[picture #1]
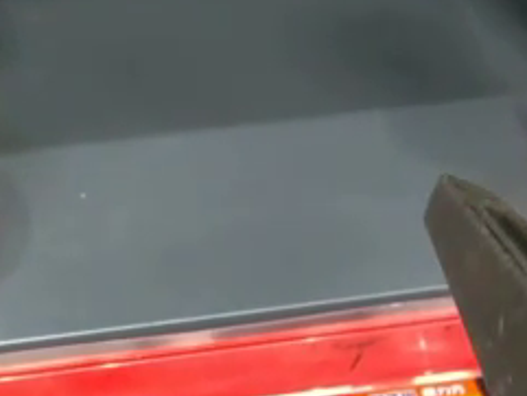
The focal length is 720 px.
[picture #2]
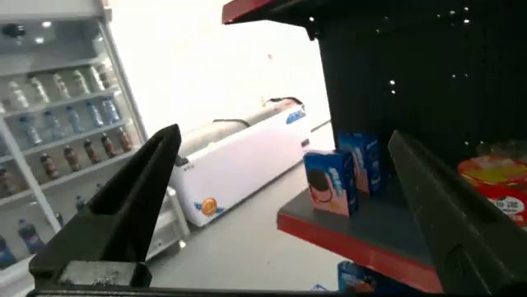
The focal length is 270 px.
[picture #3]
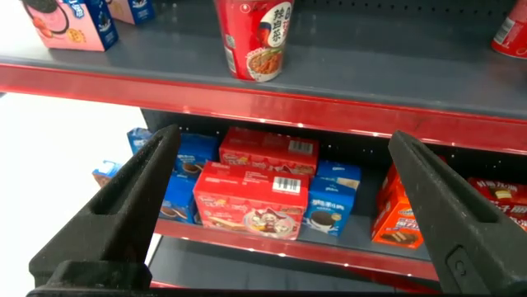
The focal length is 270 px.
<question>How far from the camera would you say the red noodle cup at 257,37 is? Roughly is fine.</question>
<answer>approximately 29 cm</answer>
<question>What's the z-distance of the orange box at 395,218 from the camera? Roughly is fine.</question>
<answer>approximately 57 cm</answer>
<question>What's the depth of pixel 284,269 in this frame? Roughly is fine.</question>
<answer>approximately 96 cm</answer>
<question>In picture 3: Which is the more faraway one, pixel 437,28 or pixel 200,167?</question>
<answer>pixel 200,167</answer>
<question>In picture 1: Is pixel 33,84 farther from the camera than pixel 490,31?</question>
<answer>no</answer>
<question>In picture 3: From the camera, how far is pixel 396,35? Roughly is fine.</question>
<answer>approximately 47 cm</answer>
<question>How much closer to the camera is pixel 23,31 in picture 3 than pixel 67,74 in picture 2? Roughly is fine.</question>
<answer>126 cm</answer>
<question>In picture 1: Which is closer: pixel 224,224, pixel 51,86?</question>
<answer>pixel 224,224</answer>
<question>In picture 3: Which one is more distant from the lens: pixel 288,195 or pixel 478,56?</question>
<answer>pixel 288,195</answer>
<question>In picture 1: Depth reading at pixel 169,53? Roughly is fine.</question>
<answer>approximately 46 cm</answer>
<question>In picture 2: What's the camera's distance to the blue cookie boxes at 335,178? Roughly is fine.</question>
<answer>approximately 55 cm</answer>
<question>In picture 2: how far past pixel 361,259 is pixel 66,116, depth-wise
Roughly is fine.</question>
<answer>approximately 121 cm</answer>
